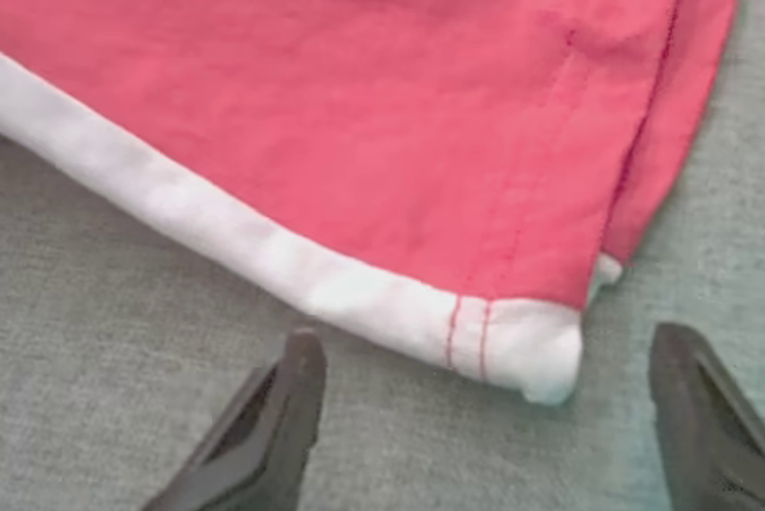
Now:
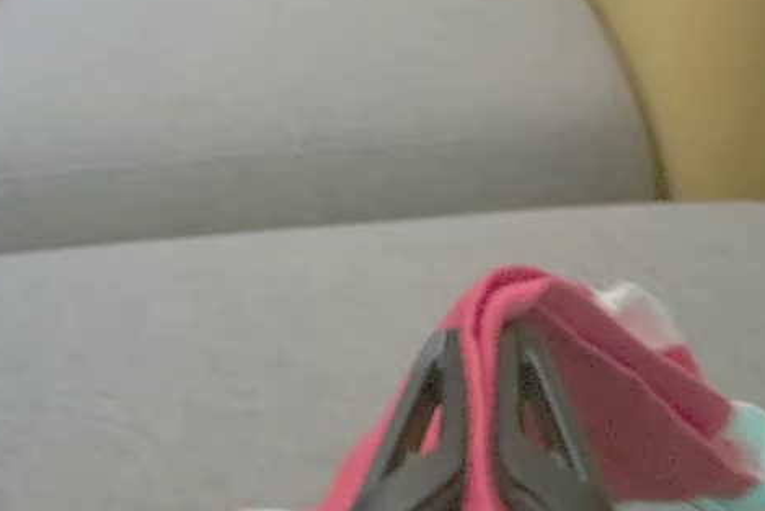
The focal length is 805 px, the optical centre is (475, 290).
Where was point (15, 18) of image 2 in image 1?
out of view
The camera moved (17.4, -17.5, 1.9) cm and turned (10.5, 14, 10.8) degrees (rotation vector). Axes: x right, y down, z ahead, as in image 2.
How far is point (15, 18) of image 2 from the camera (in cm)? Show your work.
In image 1: out of view, so can't triangulate
Depth ≈ 66.4 cm
